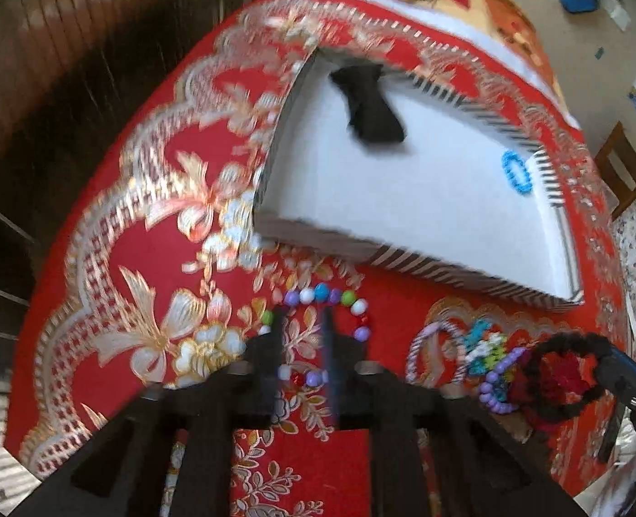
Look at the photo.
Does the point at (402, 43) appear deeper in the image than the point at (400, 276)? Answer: Yep
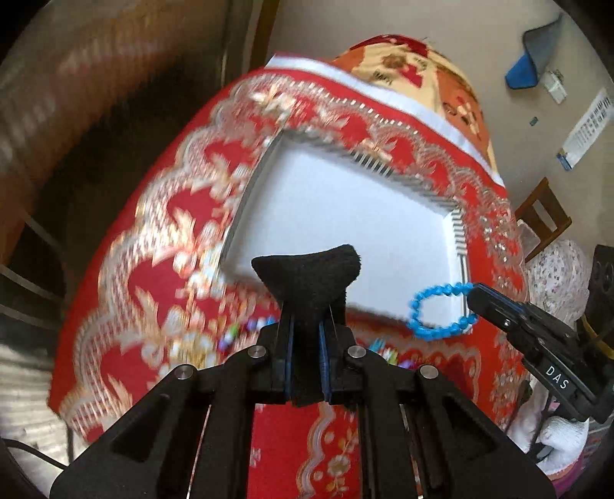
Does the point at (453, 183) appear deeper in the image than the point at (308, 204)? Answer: Yep
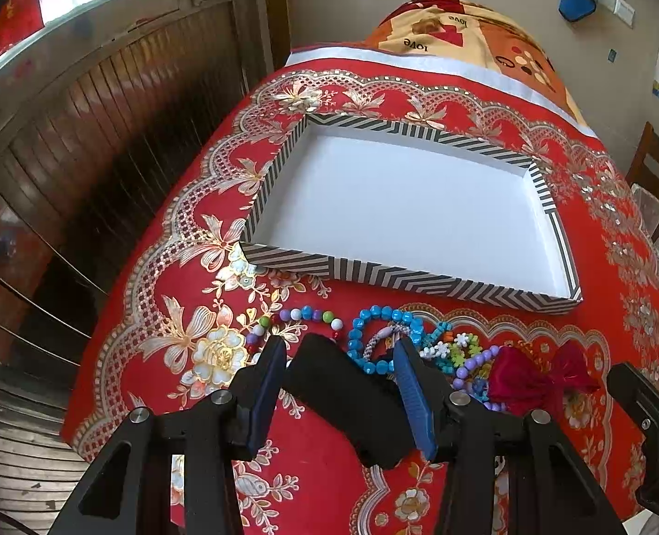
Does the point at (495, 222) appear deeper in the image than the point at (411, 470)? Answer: Yep
